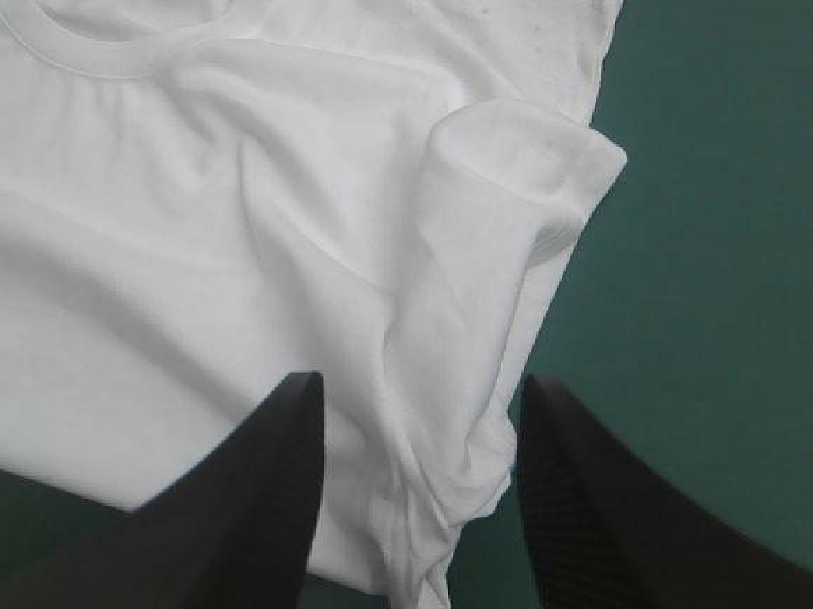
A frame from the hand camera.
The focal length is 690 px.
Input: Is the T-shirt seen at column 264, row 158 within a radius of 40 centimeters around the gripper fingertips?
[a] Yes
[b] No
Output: a
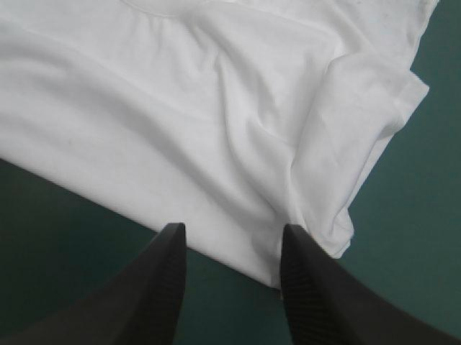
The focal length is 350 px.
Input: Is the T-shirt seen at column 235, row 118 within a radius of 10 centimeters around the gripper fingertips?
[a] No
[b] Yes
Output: a
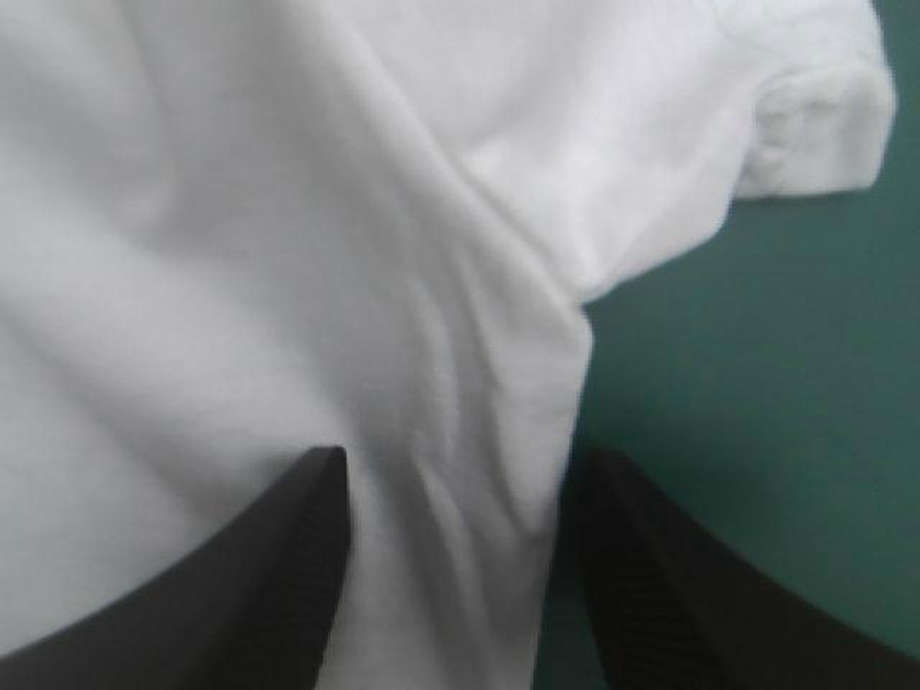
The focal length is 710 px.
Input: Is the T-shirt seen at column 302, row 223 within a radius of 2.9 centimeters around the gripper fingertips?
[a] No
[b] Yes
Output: a
